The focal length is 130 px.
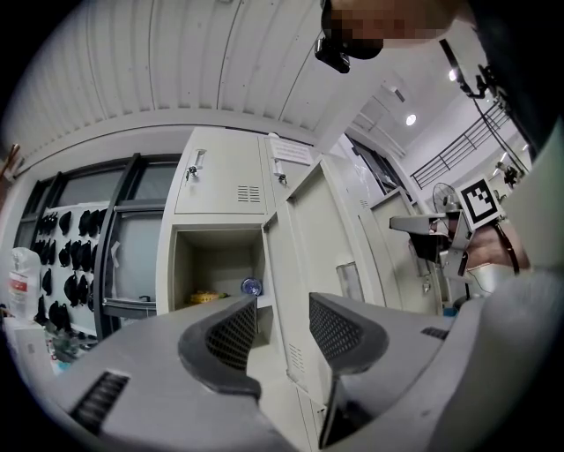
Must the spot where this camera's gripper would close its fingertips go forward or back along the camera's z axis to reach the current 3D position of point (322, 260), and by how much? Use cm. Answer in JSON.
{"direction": "forward", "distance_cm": 8.0}

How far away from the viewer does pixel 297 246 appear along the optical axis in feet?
0.761

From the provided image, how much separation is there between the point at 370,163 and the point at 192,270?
482.2cm

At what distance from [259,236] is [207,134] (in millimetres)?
483

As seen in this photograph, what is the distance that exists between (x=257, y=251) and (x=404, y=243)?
1.641ft

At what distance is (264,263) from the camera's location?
17.39 inches

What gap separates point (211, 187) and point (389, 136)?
6.523 metres

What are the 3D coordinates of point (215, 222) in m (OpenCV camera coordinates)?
(-0.178, -0.010, 0.328)

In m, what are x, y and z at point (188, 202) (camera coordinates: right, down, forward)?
(-0.262, -0.065, 0.320)

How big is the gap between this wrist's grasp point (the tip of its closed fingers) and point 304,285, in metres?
0.109

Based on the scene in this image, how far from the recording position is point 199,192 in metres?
0.344

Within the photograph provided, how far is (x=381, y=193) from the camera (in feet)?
3.044

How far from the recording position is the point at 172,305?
0.223 metres

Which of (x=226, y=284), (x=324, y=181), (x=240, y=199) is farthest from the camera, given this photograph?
(x=226, y=284)

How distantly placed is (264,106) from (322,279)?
70.41 inches

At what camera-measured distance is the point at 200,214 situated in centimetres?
32.1

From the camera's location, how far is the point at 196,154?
0.393 m

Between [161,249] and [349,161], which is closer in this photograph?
[161,249]

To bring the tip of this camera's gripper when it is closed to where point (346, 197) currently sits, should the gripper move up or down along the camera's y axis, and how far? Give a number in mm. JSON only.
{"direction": "up", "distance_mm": 90}

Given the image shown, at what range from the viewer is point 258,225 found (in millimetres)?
382

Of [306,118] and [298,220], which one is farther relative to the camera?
[306,118]

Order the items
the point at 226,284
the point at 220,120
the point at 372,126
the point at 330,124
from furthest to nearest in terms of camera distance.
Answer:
the point at 372,126
the point at 330,124
the point at 220,120
the point at 226,284

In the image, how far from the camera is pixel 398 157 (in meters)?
4.420

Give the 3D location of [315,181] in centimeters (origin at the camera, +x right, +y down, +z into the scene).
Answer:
(5.2, -7.2, 20.6)

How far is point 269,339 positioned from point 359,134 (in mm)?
5294

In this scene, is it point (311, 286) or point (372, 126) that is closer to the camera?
point (311, 286)

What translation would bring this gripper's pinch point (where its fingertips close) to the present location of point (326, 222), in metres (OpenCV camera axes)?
(0.055, -0.058, 0.076)
